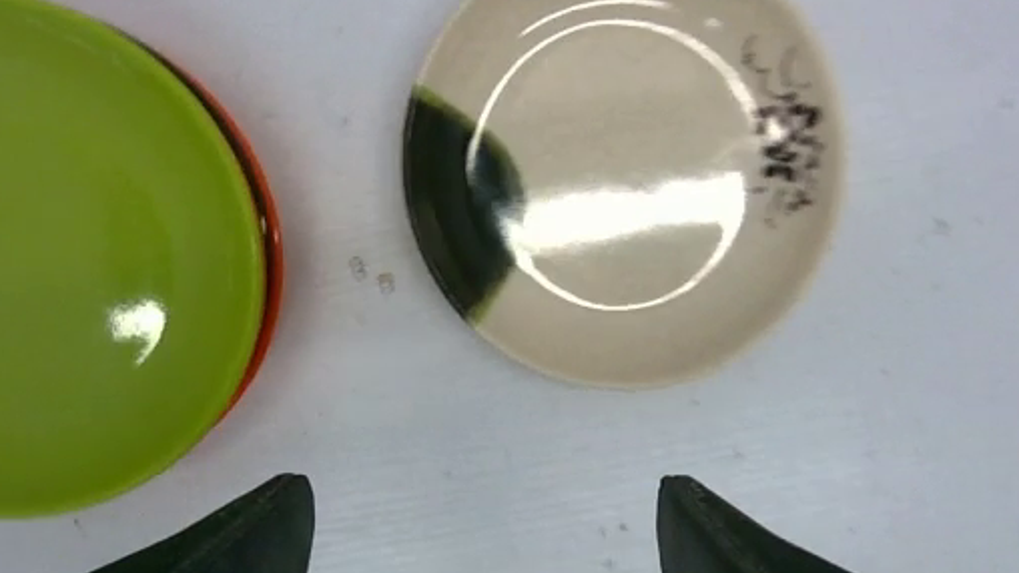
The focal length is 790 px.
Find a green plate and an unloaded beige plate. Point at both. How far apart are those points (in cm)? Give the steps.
Green plate: pixel (37, 245), depth ~ 24.7 cm
Unloaded beige plate: pixel (626, 155), depth ~ 28.0 cm
Gap across the image ~ 19.6 cm
Depth gap = 28.0 - 24.7 = 3.3 cm
Total distance = sqrt(gap across the image**2 + depth gap**2) = sqrt(19.6**2 + 3.3**2) = 19.9 cm
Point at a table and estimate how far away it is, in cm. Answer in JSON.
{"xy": [989, 417], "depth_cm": 30.7}
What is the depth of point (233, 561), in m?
0.110
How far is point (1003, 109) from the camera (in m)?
0.287
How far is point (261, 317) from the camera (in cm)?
26.6
